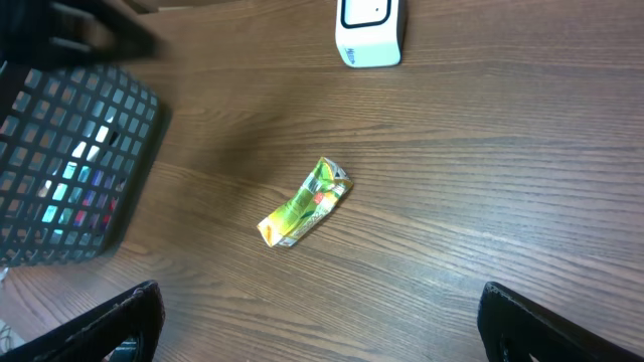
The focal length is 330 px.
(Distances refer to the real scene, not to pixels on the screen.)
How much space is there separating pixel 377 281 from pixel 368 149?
0.177 meters

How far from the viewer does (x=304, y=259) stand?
453mm

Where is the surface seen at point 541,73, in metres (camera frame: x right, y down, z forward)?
(0.269, -0.127, 0.390)

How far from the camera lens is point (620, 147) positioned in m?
0.336

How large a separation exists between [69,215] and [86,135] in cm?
13.4

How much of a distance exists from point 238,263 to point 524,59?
1.572ft

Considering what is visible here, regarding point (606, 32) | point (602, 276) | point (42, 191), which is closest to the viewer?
point (602, 276)

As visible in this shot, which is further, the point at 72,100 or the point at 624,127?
the point at 72,100

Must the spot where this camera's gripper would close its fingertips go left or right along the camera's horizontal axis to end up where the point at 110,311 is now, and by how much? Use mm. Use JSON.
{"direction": "left", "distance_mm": 47}

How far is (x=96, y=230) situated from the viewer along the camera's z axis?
0.571m

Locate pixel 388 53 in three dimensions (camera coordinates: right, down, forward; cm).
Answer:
(9.9, -17.7, 45.9)

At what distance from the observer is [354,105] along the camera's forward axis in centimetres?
49.1

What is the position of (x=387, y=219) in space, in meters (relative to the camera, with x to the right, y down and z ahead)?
(0.088, 0.052, 0.419)

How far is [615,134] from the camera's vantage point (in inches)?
13.41

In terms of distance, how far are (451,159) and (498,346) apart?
1.147 ft

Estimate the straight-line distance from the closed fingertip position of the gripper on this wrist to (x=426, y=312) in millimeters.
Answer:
322

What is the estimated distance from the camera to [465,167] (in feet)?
1.301

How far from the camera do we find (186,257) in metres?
0.547

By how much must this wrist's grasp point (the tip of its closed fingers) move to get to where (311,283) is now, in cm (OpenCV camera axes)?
(-1.0, 10.5, 34.4)

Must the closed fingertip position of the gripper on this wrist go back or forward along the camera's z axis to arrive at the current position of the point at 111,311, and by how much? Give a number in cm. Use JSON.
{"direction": "back", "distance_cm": 2.2}

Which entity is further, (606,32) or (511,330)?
(606,32)

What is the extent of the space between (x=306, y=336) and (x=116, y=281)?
16.07 inches

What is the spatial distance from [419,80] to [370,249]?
0.243 meters

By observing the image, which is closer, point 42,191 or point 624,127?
point 624,127

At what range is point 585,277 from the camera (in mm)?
318

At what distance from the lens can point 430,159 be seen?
41.8cm

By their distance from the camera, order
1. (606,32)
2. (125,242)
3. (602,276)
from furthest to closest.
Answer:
(125,242), (606,32), (602,276)
